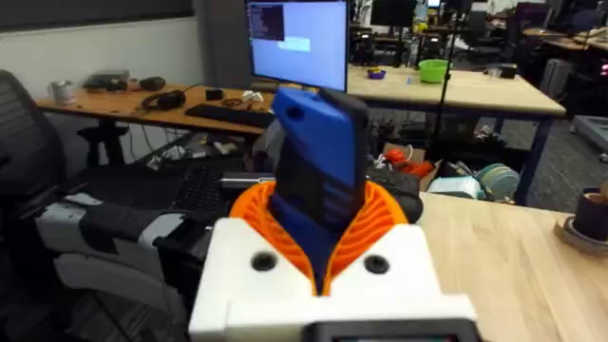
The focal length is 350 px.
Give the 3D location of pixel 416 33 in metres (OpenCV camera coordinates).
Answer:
(1.403, -1.708, 4.489)

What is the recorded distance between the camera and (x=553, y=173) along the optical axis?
2.782 metres

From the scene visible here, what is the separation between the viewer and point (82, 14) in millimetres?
2018

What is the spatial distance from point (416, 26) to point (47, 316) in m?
4.802

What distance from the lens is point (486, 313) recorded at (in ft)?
1.777

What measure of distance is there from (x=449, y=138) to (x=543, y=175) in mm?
1097

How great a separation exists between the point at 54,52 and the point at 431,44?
107.12 inches

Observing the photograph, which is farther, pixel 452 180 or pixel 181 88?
pixel 181 88

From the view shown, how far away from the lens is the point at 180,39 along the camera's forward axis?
2819 millimetres

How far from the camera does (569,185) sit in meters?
2.613

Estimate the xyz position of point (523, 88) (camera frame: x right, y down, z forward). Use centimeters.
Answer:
(140.1, -49.9, 225.0)

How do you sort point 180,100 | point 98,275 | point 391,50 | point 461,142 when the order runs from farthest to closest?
1. point 391,50
2. point 461,142
3. point 180,100
4. point 98,275

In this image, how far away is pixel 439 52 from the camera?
3.019 meters

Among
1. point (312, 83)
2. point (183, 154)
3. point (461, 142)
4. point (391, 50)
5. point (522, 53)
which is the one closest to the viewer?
point (312, 83)

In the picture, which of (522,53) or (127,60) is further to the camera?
(522,53)

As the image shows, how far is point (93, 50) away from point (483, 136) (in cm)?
257.8

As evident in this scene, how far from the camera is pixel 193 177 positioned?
2.955 ft

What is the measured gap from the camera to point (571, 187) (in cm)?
258.4

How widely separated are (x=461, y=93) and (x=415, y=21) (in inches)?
118.62

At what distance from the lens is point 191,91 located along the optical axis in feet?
6.325

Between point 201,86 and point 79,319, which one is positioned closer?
point 79,319

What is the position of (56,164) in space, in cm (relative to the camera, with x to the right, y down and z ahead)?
(-118.2, -0.3, 162.9)

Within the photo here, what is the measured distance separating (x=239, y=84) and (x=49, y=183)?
1834 mm
